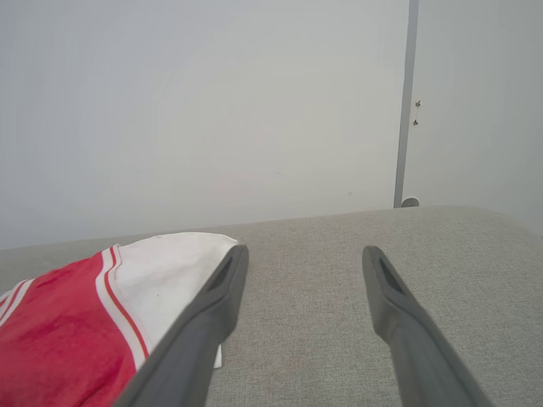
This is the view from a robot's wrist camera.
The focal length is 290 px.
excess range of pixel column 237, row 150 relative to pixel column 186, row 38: 9.0 cm
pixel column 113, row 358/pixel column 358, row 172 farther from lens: pixel column 358, row 172
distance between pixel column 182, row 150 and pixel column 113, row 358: 40.7 cm
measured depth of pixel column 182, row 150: 57.9 cm
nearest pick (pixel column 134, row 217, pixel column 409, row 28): pixel column 409, row 28
